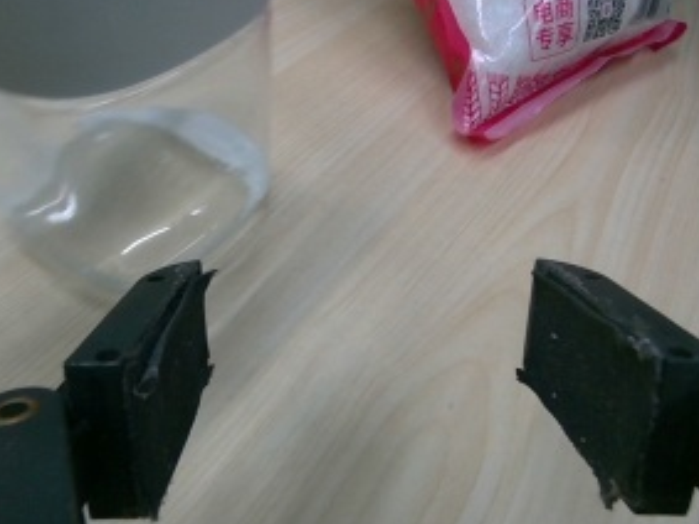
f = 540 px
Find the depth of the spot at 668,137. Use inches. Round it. 9 inches.
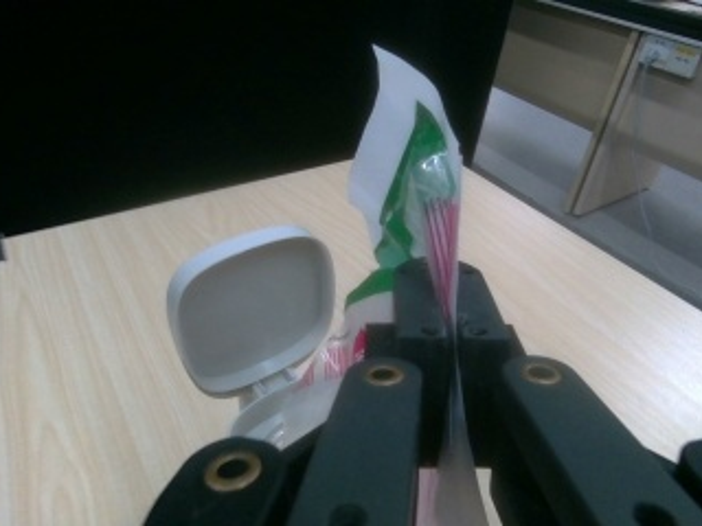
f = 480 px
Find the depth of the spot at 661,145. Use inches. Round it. 56 inches.
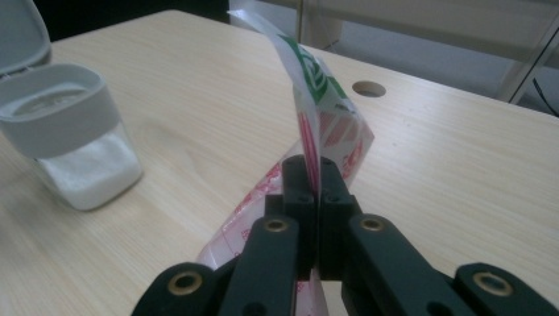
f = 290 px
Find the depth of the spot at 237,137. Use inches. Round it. 13 inches.
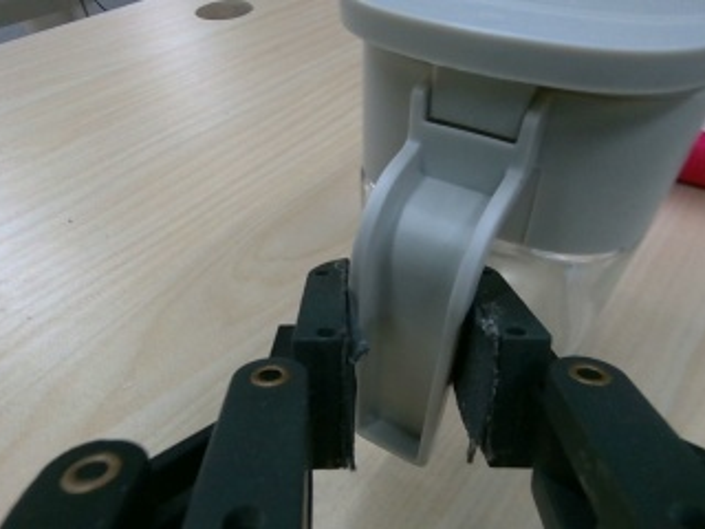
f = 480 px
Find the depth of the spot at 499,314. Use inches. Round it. 3 inches.
